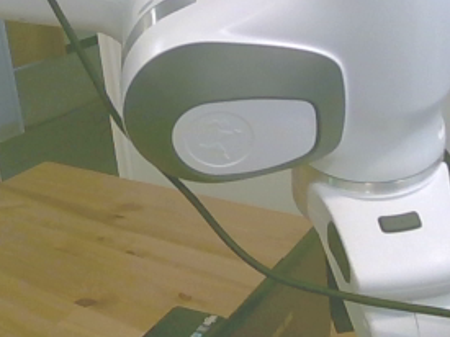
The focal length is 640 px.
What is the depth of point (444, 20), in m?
0.30
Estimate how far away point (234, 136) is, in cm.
31.0
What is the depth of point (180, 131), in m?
0.31
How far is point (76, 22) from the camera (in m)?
0.42
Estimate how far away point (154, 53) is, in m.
0.31
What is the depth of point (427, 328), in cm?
32.9
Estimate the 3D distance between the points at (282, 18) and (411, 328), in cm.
17.4
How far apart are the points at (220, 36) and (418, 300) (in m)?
0.17
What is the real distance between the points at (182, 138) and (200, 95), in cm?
2.8
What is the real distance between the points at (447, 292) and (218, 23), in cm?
17.7
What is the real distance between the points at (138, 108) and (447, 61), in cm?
15.2
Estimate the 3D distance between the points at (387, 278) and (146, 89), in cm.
15.3
